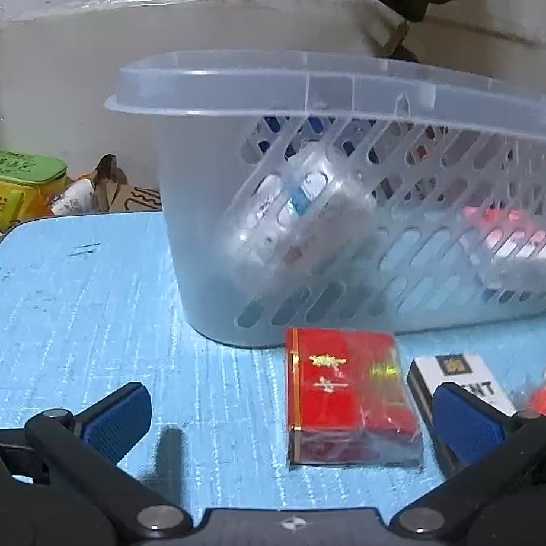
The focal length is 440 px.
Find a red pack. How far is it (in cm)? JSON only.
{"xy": [350, 409], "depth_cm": 15.0}
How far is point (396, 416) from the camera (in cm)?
14.5
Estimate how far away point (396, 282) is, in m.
0.206
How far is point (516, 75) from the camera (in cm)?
91.6
